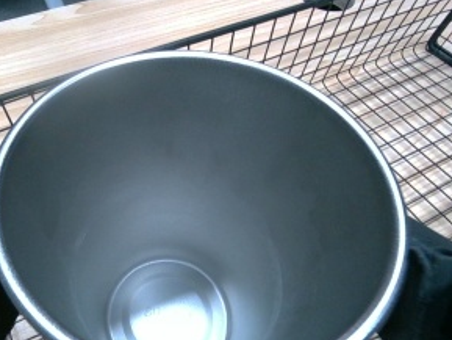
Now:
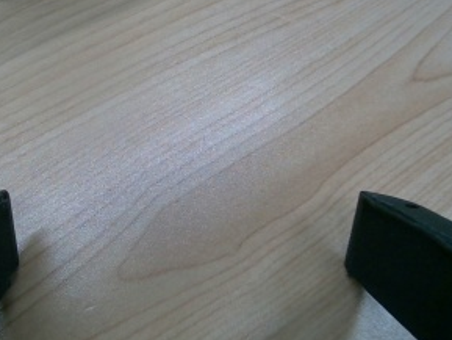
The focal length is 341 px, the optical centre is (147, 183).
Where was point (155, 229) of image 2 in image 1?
out of view
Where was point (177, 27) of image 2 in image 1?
out of view
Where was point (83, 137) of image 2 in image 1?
out of view
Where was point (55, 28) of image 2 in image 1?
out of view
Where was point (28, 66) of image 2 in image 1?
out of view
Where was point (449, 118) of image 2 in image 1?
out of view
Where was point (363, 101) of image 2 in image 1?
out of view
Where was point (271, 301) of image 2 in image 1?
out of view
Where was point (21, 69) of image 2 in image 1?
out of view
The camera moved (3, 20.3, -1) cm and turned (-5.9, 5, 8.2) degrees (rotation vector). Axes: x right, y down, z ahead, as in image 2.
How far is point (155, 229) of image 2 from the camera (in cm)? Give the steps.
In image 1: out of view, so can't triangulate
Depth ≈ 10.1 cm
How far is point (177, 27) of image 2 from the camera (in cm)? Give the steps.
In image 1: out of view, so can't triangulate
Depth ≈ 13.7 cm
